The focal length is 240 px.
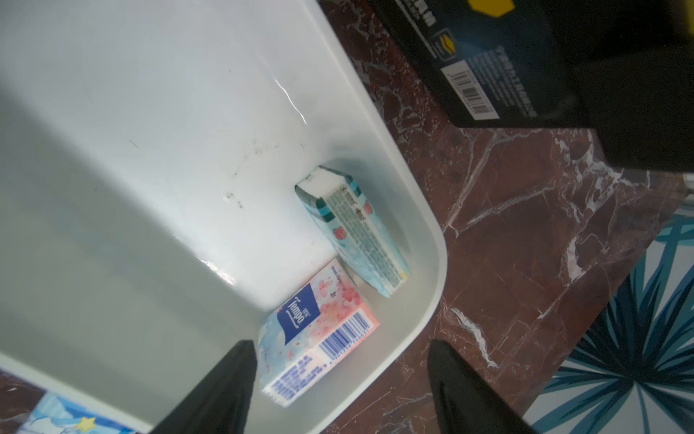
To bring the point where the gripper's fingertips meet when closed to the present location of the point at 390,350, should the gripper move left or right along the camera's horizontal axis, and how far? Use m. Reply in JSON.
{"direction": "right", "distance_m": 0.029}

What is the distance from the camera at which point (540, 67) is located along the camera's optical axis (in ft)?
0.35

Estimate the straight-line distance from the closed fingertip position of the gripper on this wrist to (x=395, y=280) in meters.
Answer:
0.06

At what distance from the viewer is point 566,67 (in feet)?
0.32

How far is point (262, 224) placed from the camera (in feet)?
0.54

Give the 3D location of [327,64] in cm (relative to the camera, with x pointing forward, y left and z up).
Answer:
(10.0, 0.6, 5.7)

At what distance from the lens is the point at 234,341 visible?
165 millimetres

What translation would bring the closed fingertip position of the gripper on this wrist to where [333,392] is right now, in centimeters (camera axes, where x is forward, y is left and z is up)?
(5.2, 0.5, -5.0)

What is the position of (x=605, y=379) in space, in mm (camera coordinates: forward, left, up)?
(359, -390, -227)

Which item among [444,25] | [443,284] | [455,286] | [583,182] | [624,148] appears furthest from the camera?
[583,182]

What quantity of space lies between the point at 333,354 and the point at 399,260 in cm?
6.5

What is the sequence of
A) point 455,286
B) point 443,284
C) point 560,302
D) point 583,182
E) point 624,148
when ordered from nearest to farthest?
1. point 624,148
2. point 443,284
3. point 455,286
4. point 583,182
5. point 560,302

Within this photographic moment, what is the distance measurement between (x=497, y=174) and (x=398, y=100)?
121mm

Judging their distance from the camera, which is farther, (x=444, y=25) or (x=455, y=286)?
(x=455, y=286)

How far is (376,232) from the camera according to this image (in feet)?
0.44

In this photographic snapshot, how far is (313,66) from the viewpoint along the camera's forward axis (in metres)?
0.11

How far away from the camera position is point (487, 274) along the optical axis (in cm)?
25.4

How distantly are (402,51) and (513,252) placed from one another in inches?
8.73

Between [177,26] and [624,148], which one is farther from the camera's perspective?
[177,26]

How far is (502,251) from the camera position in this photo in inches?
9.94

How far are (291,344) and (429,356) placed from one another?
8.2cm

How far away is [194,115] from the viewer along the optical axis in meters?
0.14

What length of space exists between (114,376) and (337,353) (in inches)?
4.15

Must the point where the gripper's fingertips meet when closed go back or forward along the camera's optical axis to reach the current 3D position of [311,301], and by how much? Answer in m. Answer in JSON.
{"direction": "forward", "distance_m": 0.065}

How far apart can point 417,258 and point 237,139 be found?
0.13 m

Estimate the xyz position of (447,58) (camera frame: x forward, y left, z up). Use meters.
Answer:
(0.139, -0.060, 0.082)

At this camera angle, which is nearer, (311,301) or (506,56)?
(506,56)
